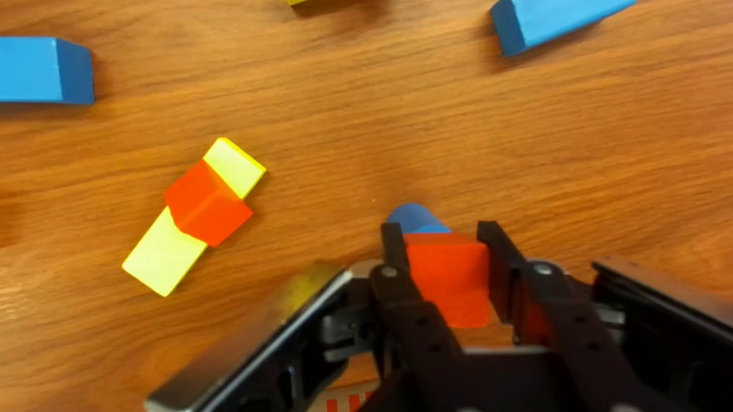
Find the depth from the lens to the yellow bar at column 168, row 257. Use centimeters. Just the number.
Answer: 23.8
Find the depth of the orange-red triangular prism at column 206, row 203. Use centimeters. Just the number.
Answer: 21.5
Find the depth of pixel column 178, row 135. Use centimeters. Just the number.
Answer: 24.0
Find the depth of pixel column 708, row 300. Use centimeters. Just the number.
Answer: 11.0
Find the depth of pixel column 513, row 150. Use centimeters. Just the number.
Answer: 24.6
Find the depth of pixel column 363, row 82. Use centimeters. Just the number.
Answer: 23.8
